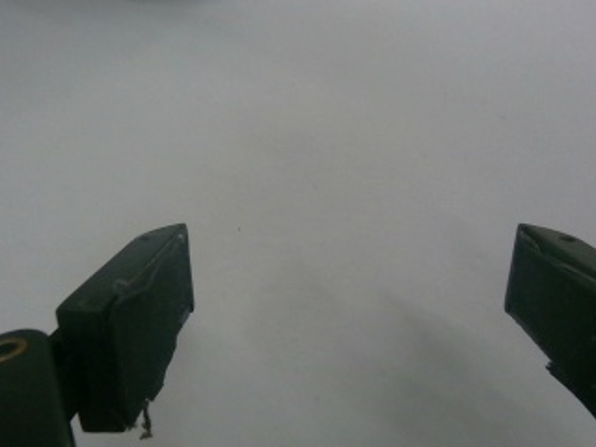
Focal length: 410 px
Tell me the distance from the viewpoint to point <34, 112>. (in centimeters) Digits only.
16.8
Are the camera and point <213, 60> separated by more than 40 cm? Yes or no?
no
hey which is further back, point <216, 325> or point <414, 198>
point <414, 198>
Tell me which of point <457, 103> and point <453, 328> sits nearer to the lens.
point <453, 328>
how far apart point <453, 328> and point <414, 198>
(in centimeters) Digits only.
4.9
